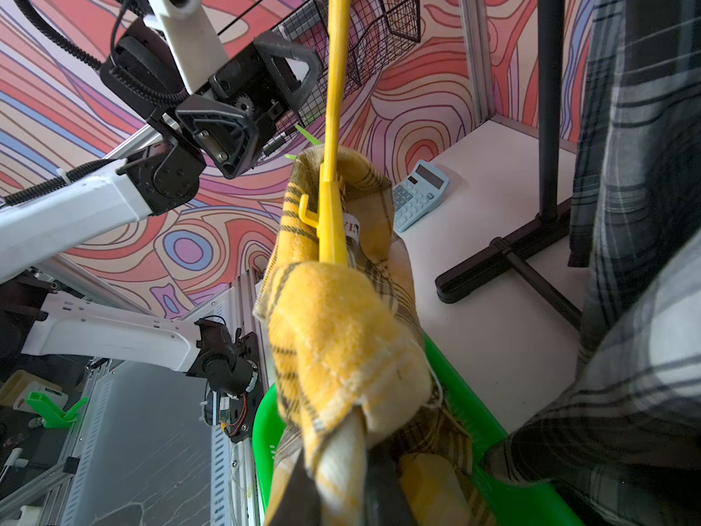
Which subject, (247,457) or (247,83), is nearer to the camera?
(247,83)

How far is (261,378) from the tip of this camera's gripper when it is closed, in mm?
533

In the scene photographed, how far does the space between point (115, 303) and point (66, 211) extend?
51.4cm

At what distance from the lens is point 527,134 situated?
64.7cm

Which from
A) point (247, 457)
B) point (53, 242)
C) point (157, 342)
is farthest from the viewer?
point (247, 457)

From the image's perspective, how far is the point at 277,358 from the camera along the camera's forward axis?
0.291ft

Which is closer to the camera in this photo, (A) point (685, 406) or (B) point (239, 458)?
(A) point (685, 406)

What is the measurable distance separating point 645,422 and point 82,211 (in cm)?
46.1

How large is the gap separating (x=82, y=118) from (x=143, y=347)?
40.9 centimetres

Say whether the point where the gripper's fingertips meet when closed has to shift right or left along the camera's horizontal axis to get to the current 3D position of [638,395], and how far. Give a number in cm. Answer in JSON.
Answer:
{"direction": "right", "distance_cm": 10.0}

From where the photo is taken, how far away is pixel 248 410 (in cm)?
53.2

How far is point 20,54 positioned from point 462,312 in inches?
31.21

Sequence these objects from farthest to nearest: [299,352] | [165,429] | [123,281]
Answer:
[123,281] > [165,429] > [299,352]

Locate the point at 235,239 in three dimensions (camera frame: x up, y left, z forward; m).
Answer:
(0.055, 0.296, 0.748)

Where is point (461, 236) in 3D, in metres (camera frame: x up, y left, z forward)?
(0.048, -0.212, 0.564)

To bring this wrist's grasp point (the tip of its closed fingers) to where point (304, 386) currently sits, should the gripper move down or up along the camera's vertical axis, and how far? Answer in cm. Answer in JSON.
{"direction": "up", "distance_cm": 2.0}

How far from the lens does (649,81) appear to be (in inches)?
5.18

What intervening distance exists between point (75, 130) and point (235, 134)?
496mm

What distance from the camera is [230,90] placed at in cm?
26.6

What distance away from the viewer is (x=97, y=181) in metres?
0.312

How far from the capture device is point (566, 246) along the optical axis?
0.468 m

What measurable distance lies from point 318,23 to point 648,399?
0.650 m

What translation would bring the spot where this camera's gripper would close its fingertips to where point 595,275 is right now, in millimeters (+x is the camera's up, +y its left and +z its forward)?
(43, -163, 108)

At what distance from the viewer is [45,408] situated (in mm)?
708

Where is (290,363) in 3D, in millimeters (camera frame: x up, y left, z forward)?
(-27, 17, 84)

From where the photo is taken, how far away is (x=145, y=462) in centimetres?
57.3

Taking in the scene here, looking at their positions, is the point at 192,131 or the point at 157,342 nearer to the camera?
the point at 192,131
